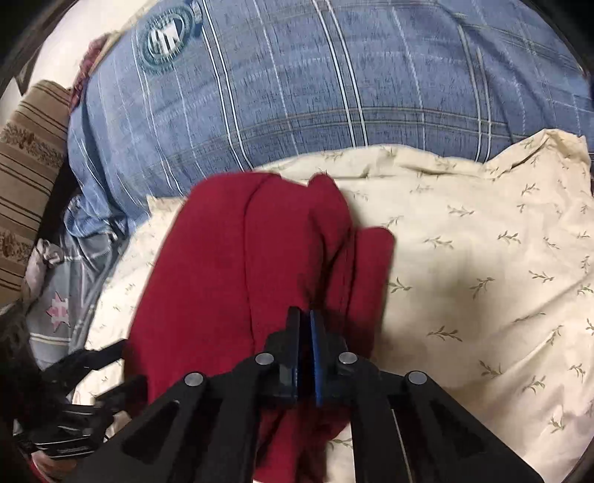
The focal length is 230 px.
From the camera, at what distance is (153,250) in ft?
1.053

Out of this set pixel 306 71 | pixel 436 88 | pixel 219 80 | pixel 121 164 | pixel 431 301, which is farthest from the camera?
pixel 121 164

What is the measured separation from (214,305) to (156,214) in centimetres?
32.8

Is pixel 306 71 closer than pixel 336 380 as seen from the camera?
No

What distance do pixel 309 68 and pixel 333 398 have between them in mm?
290

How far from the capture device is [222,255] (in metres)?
0.157

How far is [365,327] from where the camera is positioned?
13.2cm

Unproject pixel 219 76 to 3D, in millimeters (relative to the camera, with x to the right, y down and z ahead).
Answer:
(-110, -239, 223)

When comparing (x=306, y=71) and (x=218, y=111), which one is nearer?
(x=306, y=71)

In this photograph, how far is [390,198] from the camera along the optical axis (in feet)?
0.707

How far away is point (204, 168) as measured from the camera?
1.008 ft

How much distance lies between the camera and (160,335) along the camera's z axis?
139 mm

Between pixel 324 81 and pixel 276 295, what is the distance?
23.3 cm

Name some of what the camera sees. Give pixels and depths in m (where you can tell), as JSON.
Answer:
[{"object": "cloth", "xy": [230, 275], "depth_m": 0.150}, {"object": "striped brown cushion", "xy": [25, 178]}]

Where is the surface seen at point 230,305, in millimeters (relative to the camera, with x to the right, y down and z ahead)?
(-46, 33, 140)

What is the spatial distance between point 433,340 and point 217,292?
0.147 metres

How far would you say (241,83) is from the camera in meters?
0.224

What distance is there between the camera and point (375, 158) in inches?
9.33
